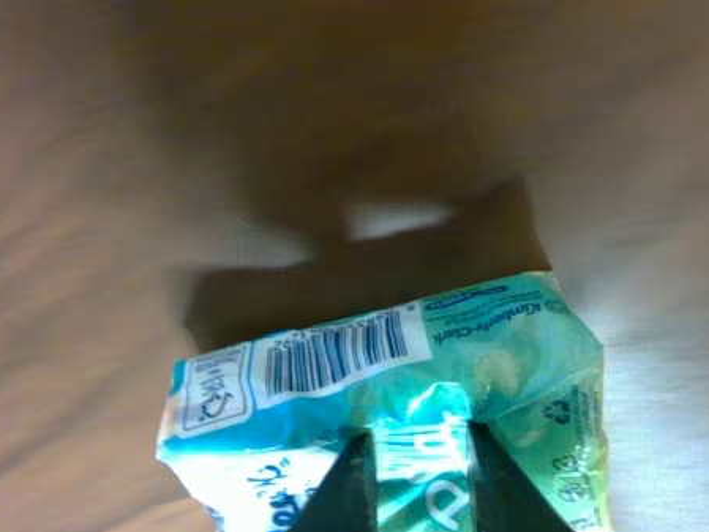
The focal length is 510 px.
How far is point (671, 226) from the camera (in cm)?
9.0
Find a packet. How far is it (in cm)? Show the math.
Pixel: (482, 354)
Endpoints: (172, 468), (599, 405)
Apparent span = √((599 − 172)² + (468 − 405)²) = 432 px
Real span ≈ 7.5 cm
Distance = focal length × real span / apparent span = 510 × 7.5 / 432 = 8.9 cm
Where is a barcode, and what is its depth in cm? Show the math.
Pixel: (313, 360)
Endpoints: (266, 376), (403, 330)
Apparent span = √((403 − 266)² + (376 − 330)²) = 145 px
Real span ≈ 2.6 cm
Distance = focal length × real span / apparent span = 510 × 2.6 / 145 = 9.1 cm
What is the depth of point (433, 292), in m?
0.098
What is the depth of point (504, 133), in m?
0.082
